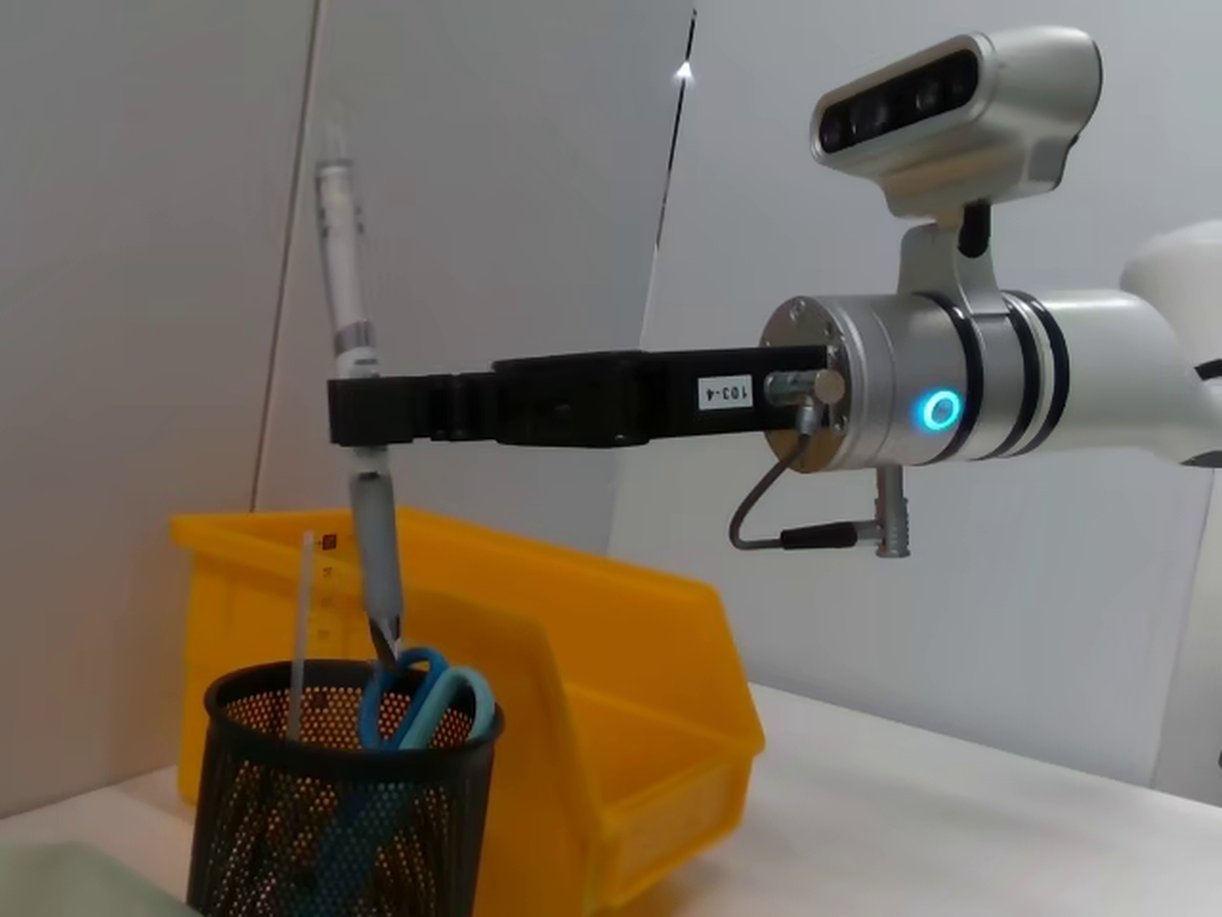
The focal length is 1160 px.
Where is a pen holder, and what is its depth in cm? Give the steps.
Position in the image: (316, 826)
Opposite edges: (201, 782), (484, 807)
Apparent span = √((484 − 201)² + (807 − 782)²) = 284 px
Real span ≈ 7.5 cm
Distance from the camera = focal length × real span / apparent span = 1160 × 7.5 / 284 = 30.6 cm
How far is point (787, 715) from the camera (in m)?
0.773
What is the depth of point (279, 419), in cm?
55.1
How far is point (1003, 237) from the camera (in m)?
0.777
